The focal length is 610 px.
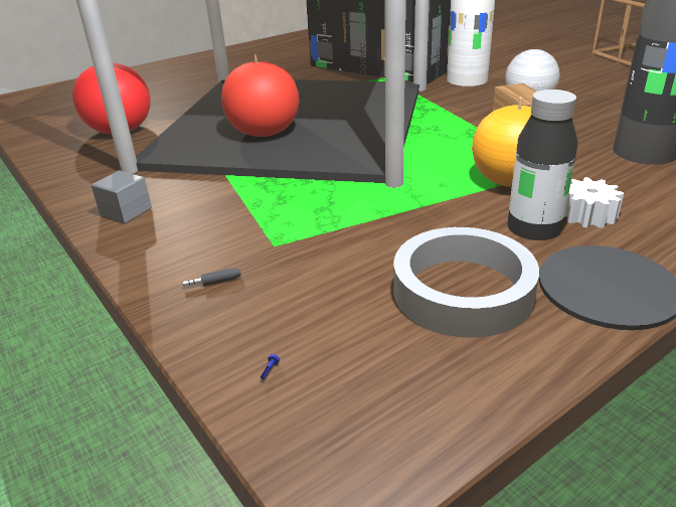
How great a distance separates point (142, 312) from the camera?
0.427 m

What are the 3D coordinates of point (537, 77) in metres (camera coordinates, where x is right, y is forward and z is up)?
(0.230, 0.695, 0.202)

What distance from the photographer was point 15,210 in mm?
1860

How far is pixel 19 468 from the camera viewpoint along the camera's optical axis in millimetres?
1058

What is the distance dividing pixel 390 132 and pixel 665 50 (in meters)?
0.251

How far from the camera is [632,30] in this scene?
100.0 centimetres

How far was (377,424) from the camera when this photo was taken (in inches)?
13.12

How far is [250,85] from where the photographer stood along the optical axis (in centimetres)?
61.0

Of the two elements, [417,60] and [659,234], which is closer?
[659,234]

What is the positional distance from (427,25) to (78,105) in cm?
42.0

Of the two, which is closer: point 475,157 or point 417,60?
point 475,157

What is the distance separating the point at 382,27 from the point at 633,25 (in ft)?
1.645

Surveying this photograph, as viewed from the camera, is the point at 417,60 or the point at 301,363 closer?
the point at 301,363

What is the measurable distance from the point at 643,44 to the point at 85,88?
0.562 m

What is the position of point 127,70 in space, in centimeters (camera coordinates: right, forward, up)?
(-23.5, 68.0, 20.4)

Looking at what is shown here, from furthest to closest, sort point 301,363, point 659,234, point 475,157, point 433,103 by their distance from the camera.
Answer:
point 433,103, point 475,157, point 659,234, point 301,363

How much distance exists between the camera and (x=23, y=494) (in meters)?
1.014

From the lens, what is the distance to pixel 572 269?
439mm

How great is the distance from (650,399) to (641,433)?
89 millimetres

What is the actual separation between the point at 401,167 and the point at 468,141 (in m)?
0.129

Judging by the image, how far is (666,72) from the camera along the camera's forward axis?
537mm

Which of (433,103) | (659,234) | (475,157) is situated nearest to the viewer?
(659,234)

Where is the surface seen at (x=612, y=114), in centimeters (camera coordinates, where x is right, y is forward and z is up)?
(31.7, 69.7, 16.1)
